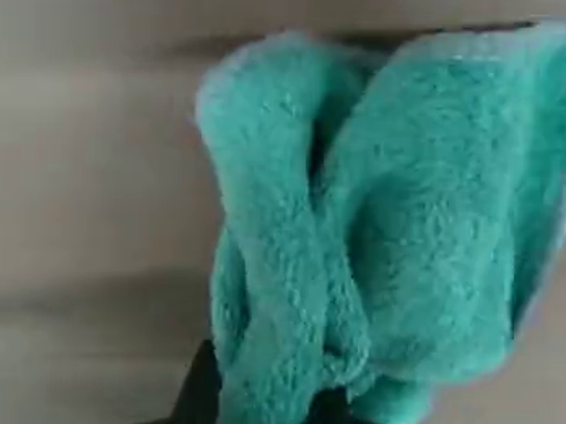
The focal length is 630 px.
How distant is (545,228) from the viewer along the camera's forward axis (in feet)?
0.494

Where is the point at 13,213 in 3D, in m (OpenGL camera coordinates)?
(-0.070, 0.000, -0.167)

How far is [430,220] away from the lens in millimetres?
130

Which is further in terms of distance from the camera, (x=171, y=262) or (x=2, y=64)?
(x=171, y=262)

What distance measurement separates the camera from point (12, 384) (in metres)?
0.196

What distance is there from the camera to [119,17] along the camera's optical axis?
142 mm

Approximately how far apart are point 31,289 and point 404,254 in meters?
0.106

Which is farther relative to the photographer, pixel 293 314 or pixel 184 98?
pixel 184 98

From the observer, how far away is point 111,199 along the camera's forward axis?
166 mm

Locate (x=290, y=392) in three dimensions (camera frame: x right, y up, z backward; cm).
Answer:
(0.1, -3.3, -11.8)

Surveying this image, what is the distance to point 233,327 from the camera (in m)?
0.129

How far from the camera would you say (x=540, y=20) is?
146mm

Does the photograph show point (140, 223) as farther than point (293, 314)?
Yes

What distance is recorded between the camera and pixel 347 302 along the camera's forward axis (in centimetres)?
13.1

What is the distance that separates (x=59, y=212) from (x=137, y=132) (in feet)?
0.103

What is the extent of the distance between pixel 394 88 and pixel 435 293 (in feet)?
0.148

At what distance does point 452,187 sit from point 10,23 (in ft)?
0.344
